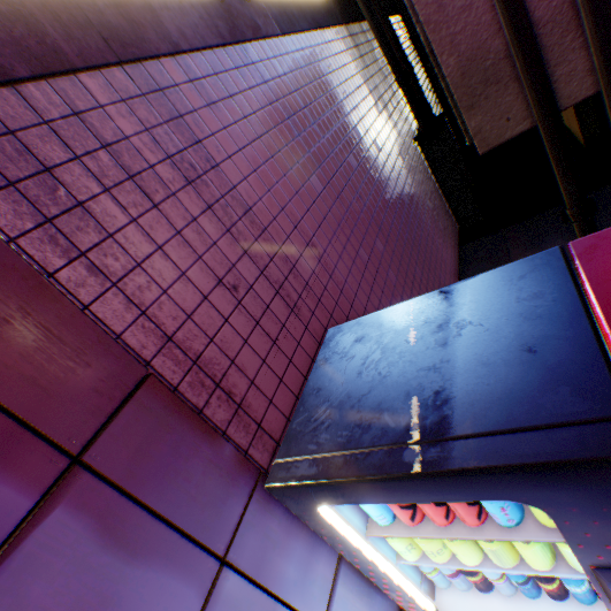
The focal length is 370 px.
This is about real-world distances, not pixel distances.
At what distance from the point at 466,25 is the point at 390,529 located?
452 cm

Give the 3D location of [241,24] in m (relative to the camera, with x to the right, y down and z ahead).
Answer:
(-0.45, -1.99, 2.72)

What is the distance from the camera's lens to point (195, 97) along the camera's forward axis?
2.08 m

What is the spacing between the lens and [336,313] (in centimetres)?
247

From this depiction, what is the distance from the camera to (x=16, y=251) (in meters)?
1.06

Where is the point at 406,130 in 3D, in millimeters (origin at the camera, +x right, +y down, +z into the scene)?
(1626, -2778, 5951)

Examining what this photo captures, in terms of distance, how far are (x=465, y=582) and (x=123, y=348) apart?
191cm

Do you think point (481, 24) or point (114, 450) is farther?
point (481, 24)

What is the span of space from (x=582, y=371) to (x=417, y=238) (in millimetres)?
3769

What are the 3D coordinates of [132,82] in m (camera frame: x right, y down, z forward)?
(-0.79, -1.02, 1.76)

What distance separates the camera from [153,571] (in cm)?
103

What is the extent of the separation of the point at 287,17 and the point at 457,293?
3302mm

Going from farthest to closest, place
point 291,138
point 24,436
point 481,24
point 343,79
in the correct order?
point 343,79
point 481,24
point 291,138
point 24,436

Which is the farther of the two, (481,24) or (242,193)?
(481,24)

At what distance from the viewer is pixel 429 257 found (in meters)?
4.67

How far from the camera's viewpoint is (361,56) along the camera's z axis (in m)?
5.20

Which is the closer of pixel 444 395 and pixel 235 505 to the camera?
pixel 444 395

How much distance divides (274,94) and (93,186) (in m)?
1.86

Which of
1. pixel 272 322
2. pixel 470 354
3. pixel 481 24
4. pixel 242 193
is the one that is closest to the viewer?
pixel 470 354

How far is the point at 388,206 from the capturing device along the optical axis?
4.03m

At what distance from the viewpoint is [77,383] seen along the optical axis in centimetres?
105

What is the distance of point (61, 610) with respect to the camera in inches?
33.8

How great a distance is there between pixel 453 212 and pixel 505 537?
19.1 ft
